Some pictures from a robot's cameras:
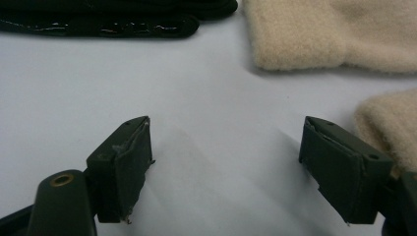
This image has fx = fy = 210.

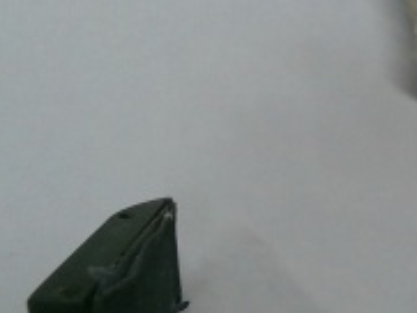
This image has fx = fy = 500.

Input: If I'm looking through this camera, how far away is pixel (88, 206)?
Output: 12cm
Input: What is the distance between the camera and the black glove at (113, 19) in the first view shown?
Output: 15cm
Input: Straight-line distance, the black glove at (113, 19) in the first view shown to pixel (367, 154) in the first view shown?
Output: 16cm
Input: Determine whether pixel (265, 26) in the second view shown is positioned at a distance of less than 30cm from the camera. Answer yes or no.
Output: yes
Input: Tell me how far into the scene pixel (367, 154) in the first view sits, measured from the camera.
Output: 6cm
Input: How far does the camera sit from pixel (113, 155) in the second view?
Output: 13cm
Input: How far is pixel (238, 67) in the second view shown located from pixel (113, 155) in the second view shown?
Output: 4cm
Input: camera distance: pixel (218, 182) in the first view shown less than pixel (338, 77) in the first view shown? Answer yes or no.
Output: yes
